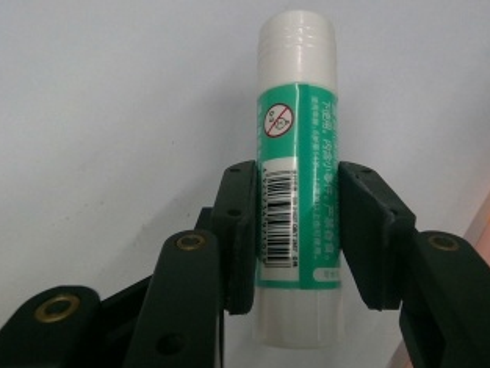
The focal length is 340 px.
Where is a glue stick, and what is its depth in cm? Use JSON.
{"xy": [298, 276], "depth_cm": 8.2}
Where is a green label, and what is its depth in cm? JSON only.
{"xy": [298, 152], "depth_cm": 8.2}
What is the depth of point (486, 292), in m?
0.06
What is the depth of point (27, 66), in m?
0.14
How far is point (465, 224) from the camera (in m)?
0.14
